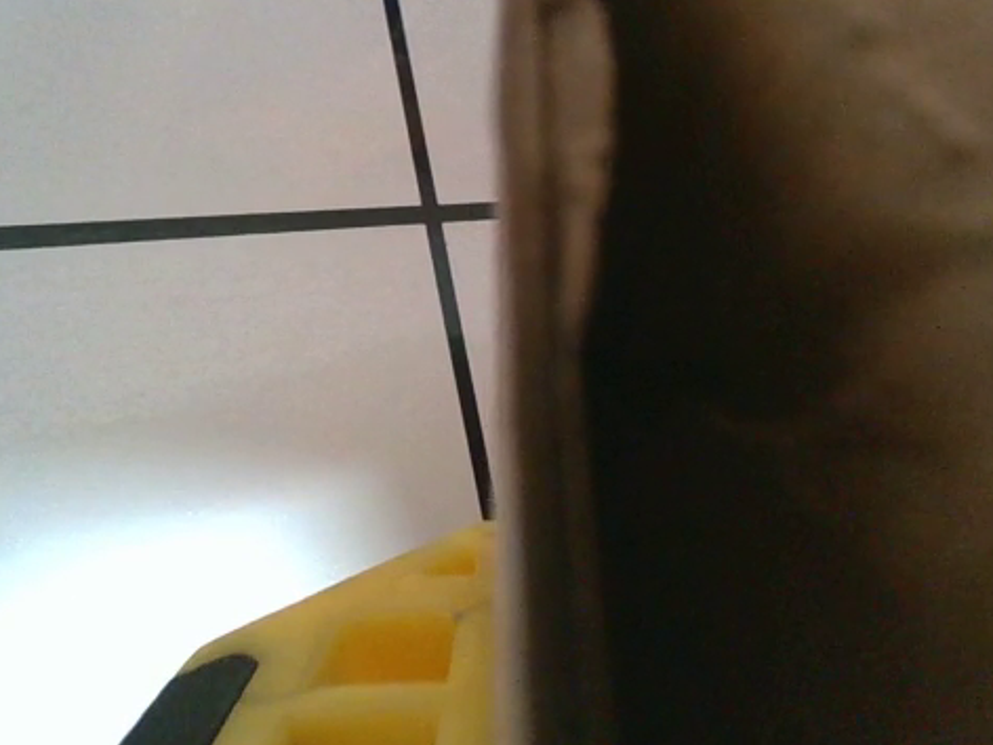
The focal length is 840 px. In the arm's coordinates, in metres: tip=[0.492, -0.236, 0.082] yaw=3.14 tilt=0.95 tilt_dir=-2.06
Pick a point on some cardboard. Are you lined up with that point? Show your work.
Cardboard: pixel (741, 36)
Spot straight below the gripper: (317, 565)
Offset right in the picture ≈ 0.082 m
Offset up in the picture ≈ 0.120 m
Picture right, in the arm's axes = (cos(yaw), sin(yaw)) = (cos(3.14), sin(3.14)) = (-1.000, 0.002)
Picture up, in the arm's axes = (-sin(yaw), cos(yaw)) = (-0.002, -1.000)
Move = offset right × picture right + offset up × picture up = 0.082 × (-1.000, 0.002) + 0.120 × (-0.002, -1.000) = (-0.082, -0.120) m
New position = tip + move = (0.492, -0.236) + (-0.082, -0.120) = (0.410, -0.356) m
Length of the move = √((-0.082)² + (-0.120)²) = 0.145 m
Lined up (within 0.02 m)? 0.145 ≥ 0.02, so no
